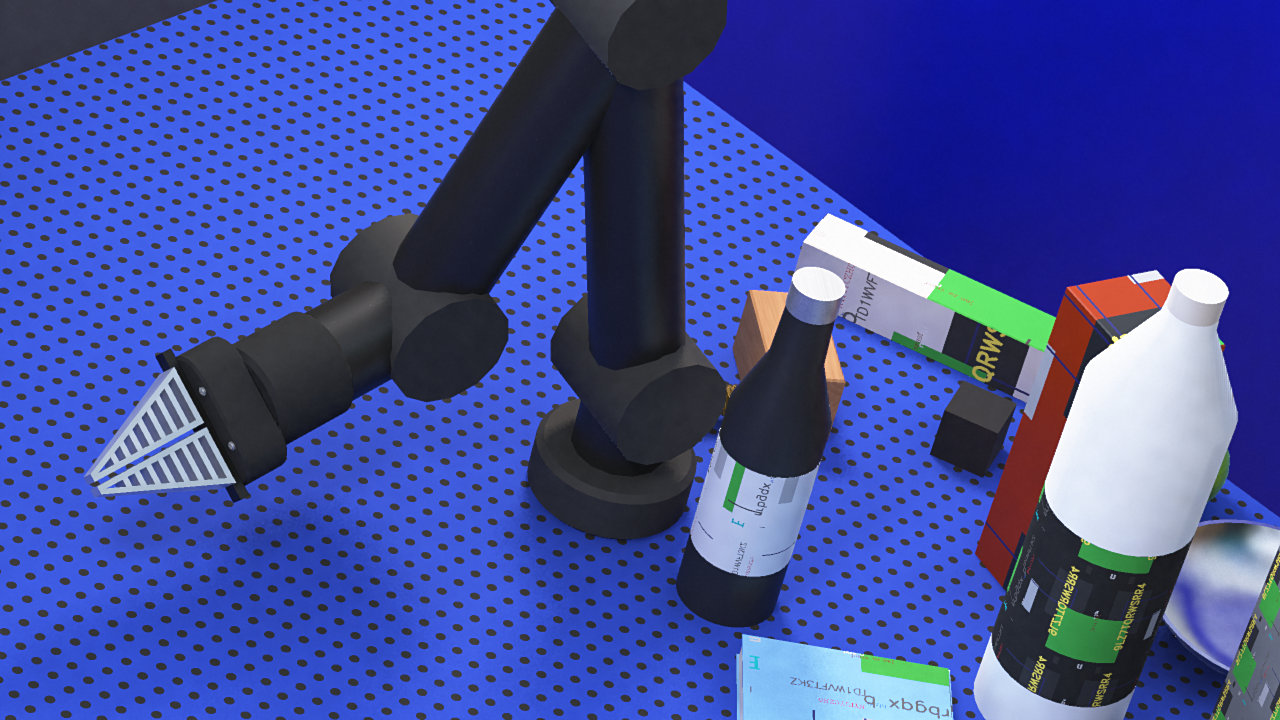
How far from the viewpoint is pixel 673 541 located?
2582 millimetres

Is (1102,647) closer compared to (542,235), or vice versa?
(1102,647)

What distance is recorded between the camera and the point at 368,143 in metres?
2.828

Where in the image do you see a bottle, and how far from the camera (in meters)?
[1114, 517], 2.397 meters

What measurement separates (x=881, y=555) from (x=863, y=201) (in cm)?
75.5

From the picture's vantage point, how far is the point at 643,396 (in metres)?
2.502

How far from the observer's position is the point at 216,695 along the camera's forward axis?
2397mm

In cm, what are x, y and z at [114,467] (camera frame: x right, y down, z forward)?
(-28.5, 5.8, 237.8)

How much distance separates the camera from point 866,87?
10.783ft

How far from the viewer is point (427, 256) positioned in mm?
2439

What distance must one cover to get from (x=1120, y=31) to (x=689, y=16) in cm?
84.1

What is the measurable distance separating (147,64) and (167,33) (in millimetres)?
40

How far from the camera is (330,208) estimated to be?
9.072ft

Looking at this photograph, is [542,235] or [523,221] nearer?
[523,221]

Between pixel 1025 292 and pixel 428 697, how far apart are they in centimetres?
93.8

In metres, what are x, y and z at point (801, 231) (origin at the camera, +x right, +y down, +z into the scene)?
(0.105, -0.084, 2.855)

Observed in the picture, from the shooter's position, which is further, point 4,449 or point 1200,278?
point 4,449

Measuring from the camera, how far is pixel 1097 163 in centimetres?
315.3
